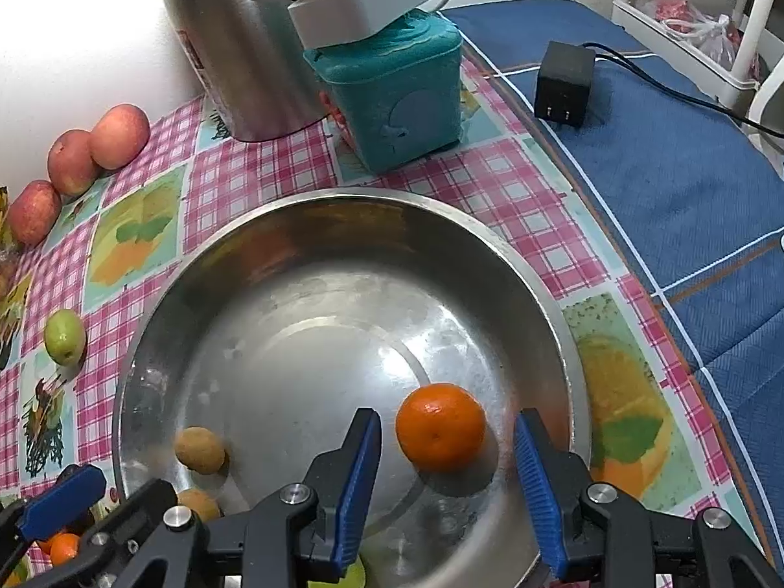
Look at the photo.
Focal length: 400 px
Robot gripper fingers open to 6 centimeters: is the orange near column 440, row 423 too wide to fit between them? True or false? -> False.
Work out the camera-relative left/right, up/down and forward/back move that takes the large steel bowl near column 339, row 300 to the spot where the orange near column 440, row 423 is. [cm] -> right by 5.4, down by 4.9, back by 6.0
